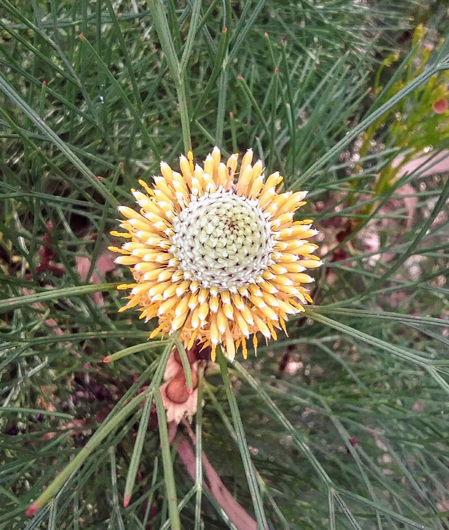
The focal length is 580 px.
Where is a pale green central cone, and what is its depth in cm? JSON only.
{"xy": [222, 241], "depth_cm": 10.4}
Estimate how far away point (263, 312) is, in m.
0.107
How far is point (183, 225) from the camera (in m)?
0.106
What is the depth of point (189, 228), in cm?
10.5
